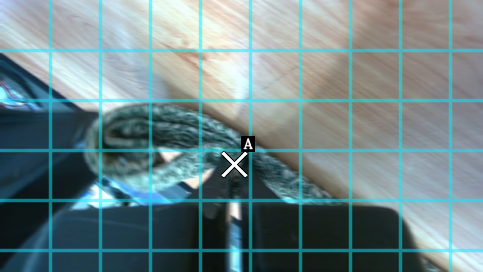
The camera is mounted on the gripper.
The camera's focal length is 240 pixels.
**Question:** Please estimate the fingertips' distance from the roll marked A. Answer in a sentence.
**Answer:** The gap is 2.0 cm.

